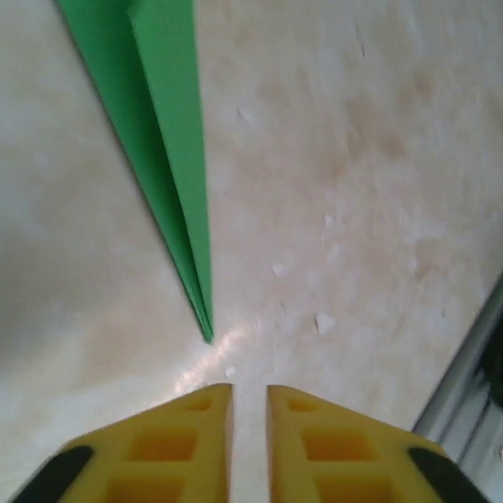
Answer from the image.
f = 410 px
I need the offset from my fingertips to the plane at column 165, row 137 along my own left/right, up/down and forward/back axes.
1.3 inches to the left; 1.7 inches up; 3.5 inches forward.
